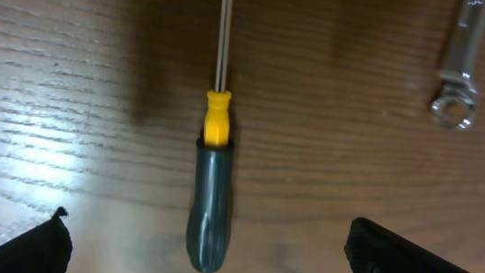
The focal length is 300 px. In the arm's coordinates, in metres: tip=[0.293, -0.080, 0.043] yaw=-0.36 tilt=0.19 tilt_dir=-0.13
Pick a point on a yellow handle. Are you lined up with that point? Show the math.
Yellow handle: at (218, 127)
Going straight down, the gripper lands at: (184, 161)
Offset right in the picture: about 0.014 m
Offset up in the picture: about 0.023 m
Picture right, in the arm's axes = (cos(yaw), sin(yaw)) = (cos(-0.36), sin(-0.36)) = (0.936, -0.352)
Picture up, in the arm's axes = (-sin(yaw), cos(yaw)) = (0.352, 0.936)
Move = offset right * picture right + offset up * picture up = 0.014 * (0.936, -0.352) + 0.023 * (0.352, 0.936) = (0.021, 0.017) m
Goal = tip + move = (0.293, -0.080) + (0.021, 0.017) = (0.314, -0.063) m
Distance to move = sqrt(0.021^2 + 0.017^2) = 0.027 m
Lined up (within 0.02 m)? 0.027 >= 0.02, so no
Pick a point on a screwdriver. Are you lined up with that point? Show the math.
Screwdriver: at (209, 218)
Going straight down, the gripper lands at: (184, 161)
Offset right in the picture: about 0.010 m
Offset up in the picture: about -0.023 m
Picture right, in the arm's axes = (cos(yaw), sin(yaw)) = (cos(-0.36), sin(-0.36)) = (0.936, -0.352)
Picture up, in the arm's axes = (-sin(yaw), cos(yaw)) = (0.352, 0.936)
Move = offset right * picture right + offset up * picture up = 0.010 * (0.936, -0.352) + (-0.023) * (0.352, 0.936) = (0.001, -0.025) m
Goal = tip + move = (0.293, -0.080) + (0.001, -0.025) = (0.294, -0.105) m
Distance to move = sqrt(0.001^2 + (-0.025)^2) = 0.025 m
Lined up (within 0.02 m)? 0.025 >= 0.02, so no
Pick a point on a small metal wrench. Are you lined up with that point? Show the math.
Small metal wrench: at (459, 94)
Going straight down, the gripper lands at: (184, 161)
Offset right in the picture: about 0.145 m
Offset up in the picture: about 0.031 m
Picture right, in the arm's axes = (cos(yaw), sin(yaw)) = (cos(-0.36), sin(-0.36)) = (0.936, -0.352)
Picture up, in the arm's axes = (-sin(yaw), cos(yaw)) = (0.352, 0.936)
Move = offset right * picture right + offset up * picture up = 0.145 * (0.936, -0.352) + 0.031 * (0.352, 0.936) = (0.147, -0.022) m
Goal = tip + move = (0.293, -0.080) + (0.147, -0.022) = (0.440, -0.102) m
Distance to move = sqrt(0.147^2 + (-0.022)^2) = 0.149 m
Lined up (within 0.02 m)? 0.149 >= 0.02, so no
